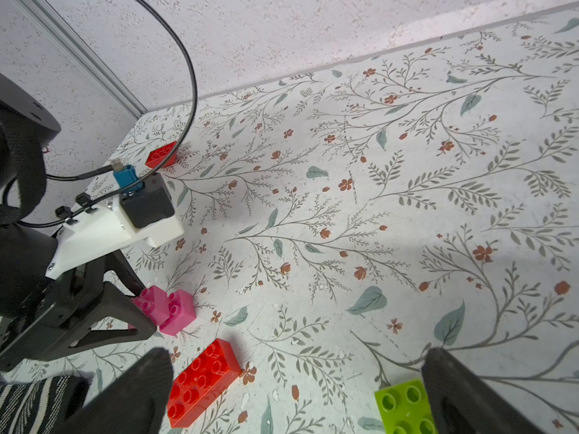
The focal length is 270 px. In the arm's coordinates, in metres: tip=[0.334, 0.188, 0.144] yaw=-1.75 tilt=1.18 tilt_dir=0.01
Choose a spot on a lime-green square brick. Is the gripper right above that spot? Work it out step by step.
Lime-green square brick: pixel (402, 400)
Where the gripper would land: (375, 402)
Gap right in the image ~ 0.020 m
Gap up in the image ~ 0.000 m
Image right, in the arm's axes = (cos(yaw), sin(yaw)) = (cos(-1.75), sin(-1.75)) = (-0.178, -0.984)
Image up, in the arm's axes = (-sin(yaw), cos(yaw)) = (0.984, -0.178)
Move = gap right * image right + gap up * image up = 0.020 * (-0.178, -0.984) + 0.000 * (0.984, -0.178) = (-0.004, -0.020) m
Target = tip + move = (0.334, 0.188) + (-0.004, -0.020) = (0.330, 0.168) m
Distance to move = sqrt((-0.004)**2 + (-0.020)**2) = 0.02040 m
Lined up (within 0.02 m)? 0.02040 >= 0.02, so no
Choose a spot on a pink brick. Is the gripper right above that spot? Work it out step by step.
Pink brick: pixel (179, 299)
Where the gripper would land: (375, 402)
Gap right in the image ~ -0.188 m
Gap up in the image ~ 0.089 m
Image right, in the arm's axes = (cos(yaw), sin(yaw)) = (cos(-1.75), sin(-1.75)) = (-0.178, -0.984)
Image up, in the arm's axes = (-sin(yaw), cos(yaw)) = (0.984, -0.178)
Move = gap right * image right + gap up * image up = -0.188 * (-0.178, -0.984) + 0.089 * (0.984, -0.178) = (0.121, 0.169) m
Target = tip + move = (0.334, 0.188) + (0.121, 0.169) = (0.455, 0.357) m
Distance to move = sqrt(0.121**2 + 0.169**2) = 0.208 m
Lined up (within 0.02 m)? 0.208 >= 0.02, so no
